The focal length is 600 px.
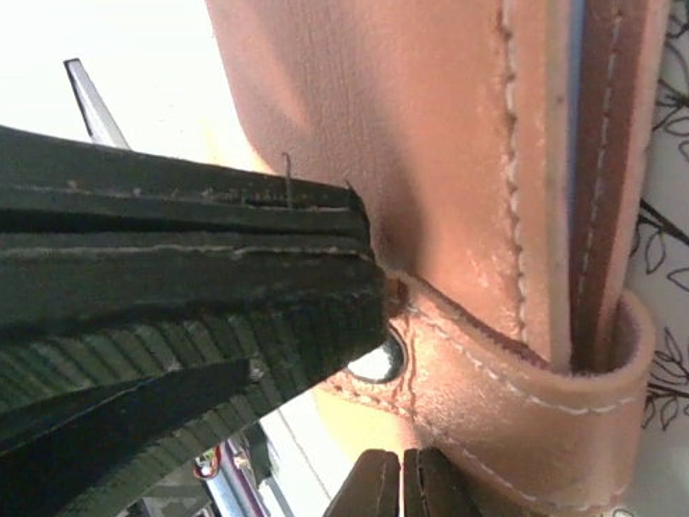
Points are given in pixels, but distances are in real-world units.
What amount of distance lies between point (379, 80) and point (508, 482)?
0.05 meters

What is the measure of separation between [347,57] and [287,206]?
0.02 m

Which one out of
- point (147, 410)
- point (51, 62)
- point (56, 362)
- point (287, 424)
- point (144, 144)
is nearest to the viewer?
point (56, 362)

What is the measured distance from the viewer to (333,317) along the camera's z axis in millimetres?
61

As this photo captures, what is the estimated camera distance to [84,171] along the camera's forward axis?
56 millimetres

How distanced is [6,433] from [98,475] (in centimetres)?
1.5

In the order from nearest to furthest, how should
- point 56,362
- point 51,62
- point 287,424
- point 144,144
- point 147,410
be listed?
point 56,362 < point 147,410 < point 287,424 < point 144,144 < point 51,62

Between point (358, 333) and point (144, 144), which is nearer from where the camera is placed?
point (358, 333)

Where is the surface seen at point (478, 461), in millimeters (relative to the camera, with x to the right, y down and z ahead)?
(16, 24, 71)

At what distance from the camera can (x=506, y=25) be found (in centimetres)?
4.3

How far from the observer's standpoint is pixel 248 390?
0.07m

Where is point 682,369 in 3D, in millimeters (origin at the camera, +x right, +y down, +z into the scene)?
(37, 12, 61)

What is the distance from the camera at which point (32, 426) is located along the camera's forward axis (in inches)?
2.98

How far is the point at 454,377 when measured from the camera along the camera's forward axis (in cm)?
6.6

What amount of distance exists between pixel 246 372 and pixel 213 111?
0.14m

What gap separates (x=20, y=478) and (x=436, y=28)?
6.7 cm

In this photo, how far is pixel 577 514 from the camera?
65 millimetres

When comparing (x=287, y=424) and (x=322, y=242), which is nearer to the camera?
(x=322, y=242)

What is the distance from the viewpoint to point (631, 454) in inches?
2.38

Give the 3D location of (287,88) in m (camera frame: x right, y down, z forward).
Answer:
(-0.007, -0.021, 0.076)

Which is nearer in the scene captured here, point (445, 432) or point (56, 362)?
point (56, 362)

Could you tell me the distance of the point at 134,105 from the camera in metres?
0.33

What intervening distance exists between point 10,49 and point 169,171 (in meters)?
0.56
